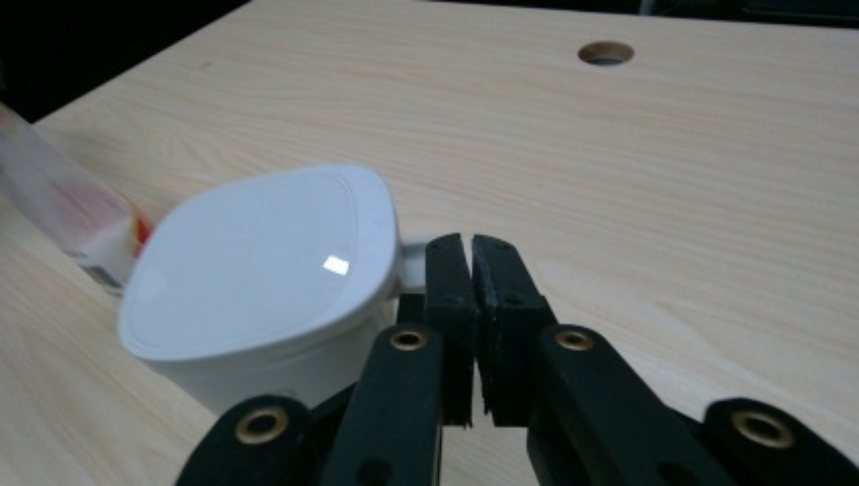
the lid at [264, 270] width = 8.8 centimeters
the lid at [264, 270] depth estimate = 13.5 centimeters
